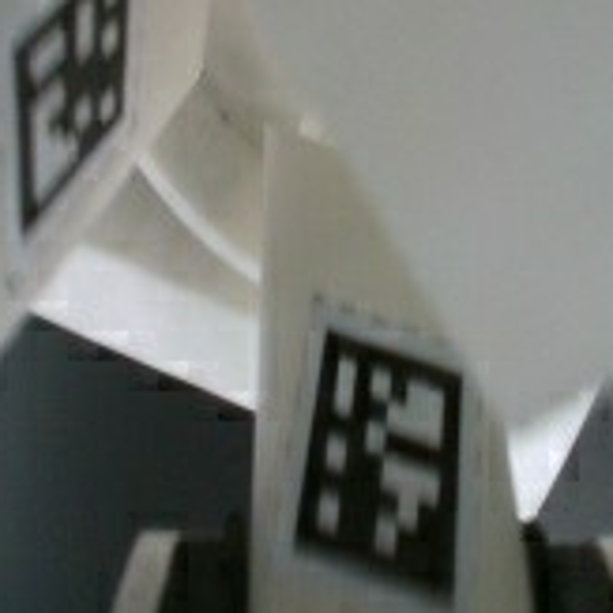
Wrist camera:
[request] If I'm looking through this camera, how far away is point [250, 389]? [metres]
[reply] Estimated at 0.151 metres.
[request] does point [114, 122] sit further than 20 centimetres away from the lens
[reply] no
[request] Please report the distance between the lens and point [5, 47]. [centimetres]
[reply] It's about 7.2 centimetres away.
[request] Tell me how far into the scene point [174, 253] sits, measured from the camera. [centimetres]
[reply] Its depth is about 14.1 centimetres.
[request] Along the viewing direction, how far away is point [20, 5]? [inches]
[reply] Looks like 2.8 inches.
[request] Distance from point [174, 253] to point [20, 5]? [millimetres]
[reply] That's roughly 71 millimetres.
